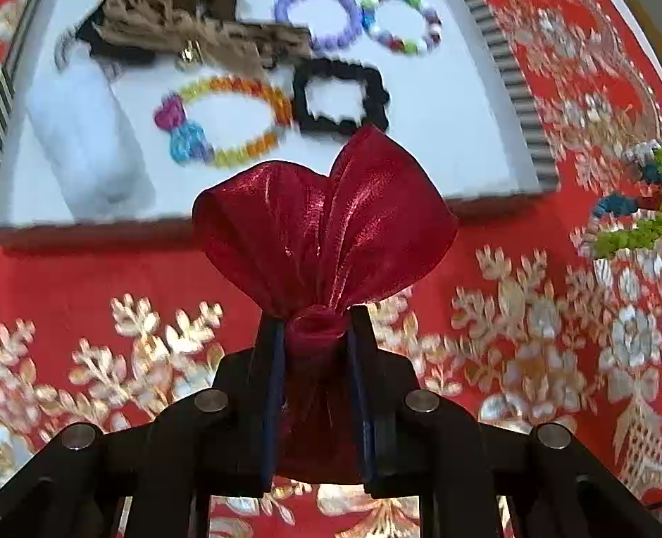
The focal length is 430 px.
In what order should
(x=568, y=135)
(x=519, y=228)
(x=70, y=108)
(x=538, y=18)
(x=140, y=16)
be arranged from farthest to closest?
1. (x=538, y=18)
2. (x=568, y=135)
3. (x=519, y=228)
4. (x=140, y=16)
5. (x=70, y=108)

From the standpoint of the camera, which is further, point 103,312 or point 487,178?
point 487,178

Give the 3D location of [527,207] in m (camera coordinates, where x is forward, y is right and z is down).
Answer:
(0.271, 0.133, -0.039)

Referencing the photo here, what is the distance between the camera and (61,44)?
0.22 meters

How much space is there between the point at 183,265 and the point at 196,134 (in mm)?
73

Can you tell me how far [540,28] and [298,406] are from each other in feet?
1.32

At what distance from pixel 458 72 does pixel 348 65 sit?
0.297 feet

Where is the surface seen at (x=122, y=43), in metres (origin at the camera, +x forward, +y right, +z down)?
(0.204, -0.120, -0.127)

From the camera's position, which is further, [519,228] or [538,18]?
[538,18]

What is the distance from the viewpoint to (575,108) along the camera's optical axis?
0.31 meters

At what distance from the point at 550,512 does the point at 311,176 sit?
97 mm

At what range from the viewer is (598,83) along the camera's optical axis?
1.091 feet

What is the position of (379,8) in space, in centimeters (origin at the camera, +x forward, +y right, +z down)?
(28.5, 3.9, -19.6)

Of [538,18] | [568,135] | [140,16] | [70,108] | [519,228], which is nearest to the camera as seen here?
[70,108]

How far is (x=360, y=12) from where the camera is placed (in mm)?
273

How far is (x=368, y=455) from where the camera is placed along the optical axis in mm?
76

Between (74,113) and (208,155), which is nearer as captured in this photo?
(74,113)

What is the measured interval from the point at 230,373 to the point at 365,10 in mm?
283

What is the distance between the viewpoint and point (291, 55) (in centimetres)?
24.4

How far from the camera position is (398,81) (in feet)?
0.88

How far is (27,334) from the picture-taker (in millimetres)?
186

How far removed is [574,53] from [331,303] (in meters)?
0.39

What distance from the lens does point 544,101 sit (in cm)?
30.5
